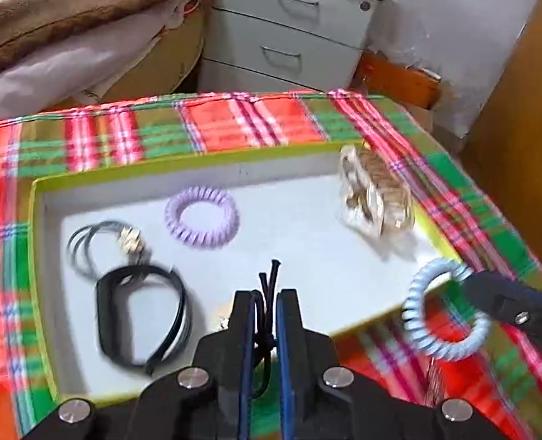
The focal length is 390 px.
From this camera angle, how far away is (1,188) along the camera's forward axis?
0.235 m

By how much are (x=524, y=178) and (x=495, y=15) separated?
1.993 ft

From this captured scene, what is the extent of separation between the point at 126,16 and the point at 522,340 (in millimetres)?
671

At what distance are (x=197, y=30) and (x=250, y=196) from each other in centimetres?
72.0

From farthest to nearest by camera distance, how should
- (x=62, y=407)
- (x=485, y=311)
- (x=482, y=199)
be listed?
(x=482, y=199), (x=485, y=311), (x=62, y=407)

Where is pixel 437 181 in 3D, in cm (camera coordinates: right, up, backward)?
(17.8, 3.9, -38.4)

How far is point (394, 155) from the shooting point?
15.43 inches

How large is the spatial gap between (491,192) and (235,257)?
1186 millimetres

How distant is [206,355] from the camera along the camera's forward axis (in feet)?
0.293

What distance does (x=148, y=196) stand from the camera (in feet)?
0.883

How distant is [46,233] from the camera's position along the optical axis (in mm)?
221

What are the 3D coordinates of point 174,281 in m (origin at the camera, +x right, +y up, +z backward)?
(-0.054, -0.035, -0.211)

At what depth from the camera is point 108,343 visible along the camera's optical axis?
0.180m

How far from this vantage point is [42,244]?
0.207m

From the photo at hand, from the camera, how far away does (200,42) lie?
34.53 inches

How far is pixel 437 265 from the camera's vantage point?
185 mm

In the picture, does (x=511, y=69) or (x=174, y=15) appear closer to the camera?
(x=174, y=15)

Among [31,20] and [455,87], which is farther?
[455,87]

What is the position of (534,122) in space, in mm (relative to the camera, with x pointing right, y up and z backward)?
(820, 291, -963)

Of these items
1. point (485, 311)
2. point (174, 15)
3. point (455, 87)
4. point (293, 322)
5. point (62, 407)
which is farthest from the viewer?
point (455, 87)

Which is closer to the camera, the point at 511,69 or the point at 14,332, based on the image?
the point at 14,332

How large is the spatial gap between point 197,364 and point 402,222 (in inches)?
8.66

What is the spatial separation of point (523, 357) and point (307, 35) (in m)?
0.812
